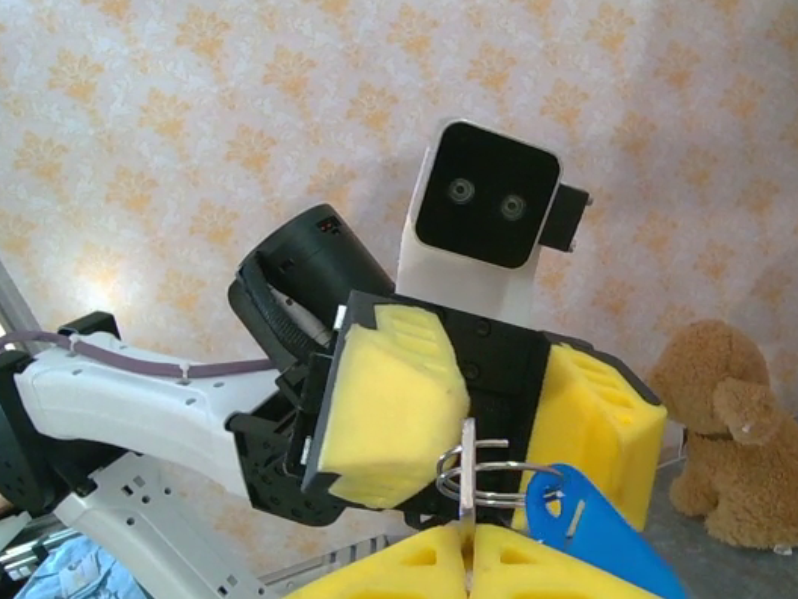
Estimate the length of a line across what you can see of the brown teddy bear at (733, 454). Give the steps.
Physical size ≈ 22.3 cm
Opposite edges: (665, 350), (794, 545)
Size in the image = √((794 − 665)² + (545 − 350)²) = 234 px
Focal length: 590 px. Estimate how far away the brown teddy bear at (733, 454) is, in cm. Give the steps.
Depth = focal length × physical size / size in the image = 590 × 22.3 / 234 = 56.2 cm
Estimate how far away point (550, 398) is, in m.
0.181
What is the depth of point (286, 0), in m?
0.624
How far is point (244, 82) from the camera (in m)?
0.641
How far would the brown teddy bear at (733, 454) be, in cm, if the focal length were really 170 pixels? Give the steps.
Depth = focal length × physical size / size in the image = 170 × 22.3 / 234 = 16.2 cm
